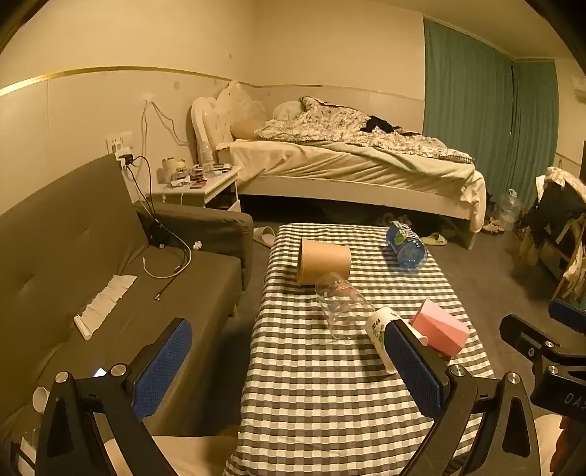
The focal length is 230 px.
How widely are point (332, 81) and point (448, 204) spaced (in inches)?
79.18

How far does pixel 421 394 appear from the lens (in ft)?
0.217

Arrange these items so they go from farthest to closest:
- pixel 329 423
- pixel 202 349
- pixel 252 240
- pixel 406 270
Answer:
pixel 252 240 > pixel 202 349 > pixel 406 270 > pixel 329 423

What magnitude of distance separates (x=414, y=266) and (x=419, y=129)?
109.83 inches

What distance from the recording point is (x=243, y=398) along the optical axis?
0.245 m

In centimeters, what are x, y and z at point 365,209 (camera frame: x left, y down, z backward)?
(-57.8, -22.8, -179.5)

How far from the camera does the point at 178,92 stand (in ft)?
3.820

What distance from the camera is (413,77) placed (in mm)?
2103

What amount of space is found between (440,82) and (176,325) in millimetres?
3474

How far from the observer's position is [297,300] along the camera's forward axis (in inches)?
15.75

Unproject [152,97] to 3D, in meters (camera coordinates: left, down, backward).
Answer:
(0.766, -0.799, -0.960)

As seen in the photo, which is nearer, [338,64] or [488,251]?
[488,251]

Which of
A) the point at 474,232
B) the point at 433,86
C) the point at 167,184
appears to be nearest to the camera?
the point at 167,184

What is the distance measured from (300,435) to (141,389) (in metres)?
0.235

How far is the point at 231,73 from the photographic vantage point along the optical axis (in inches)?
70.94

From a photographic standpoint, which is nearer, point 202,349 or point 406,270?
point 406,270

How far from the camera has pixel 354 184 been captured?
1443 mm

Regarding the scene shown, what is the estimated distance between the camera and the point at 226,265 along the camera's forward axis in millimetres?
823

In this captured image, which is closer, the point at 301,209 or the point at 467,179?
the point at 467,179

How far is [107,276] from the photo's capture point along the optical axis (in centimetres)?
68.1

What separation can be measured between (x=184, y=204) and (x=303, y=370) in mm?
1015

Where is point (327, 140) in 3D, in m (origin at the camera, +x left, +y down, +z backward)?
(-0.225, -0.647, -1.444)

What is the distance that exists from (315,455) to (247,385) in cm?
12.9
